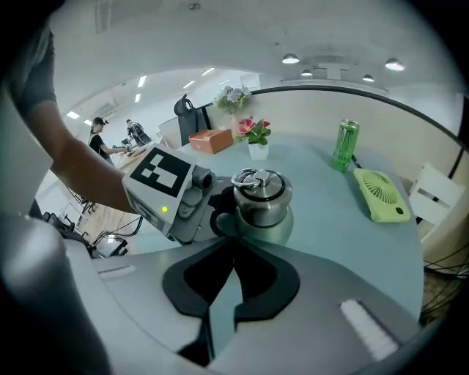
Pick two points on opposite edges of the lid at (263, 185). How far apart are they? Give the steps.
Real size ~ 4.4 cm
Opposite edges: (234, 185), (285, 185)
Apparent size = 285 - 234 = 51 px
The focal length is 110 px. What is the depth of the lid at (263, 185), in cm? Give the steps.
Distance = focal length * real size / apparent size = 110 * 4.4 / 51 = 9.5 cm
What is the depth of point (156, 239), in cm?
21.1
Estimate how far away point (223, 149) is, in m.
0.532
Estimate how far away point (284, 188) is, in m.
0.089
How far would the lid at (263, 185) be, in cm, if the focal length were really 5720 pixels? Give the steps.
Distance = focal length * real size / apparent size = 5720 * 4.4 / 51 = 493.5 cm
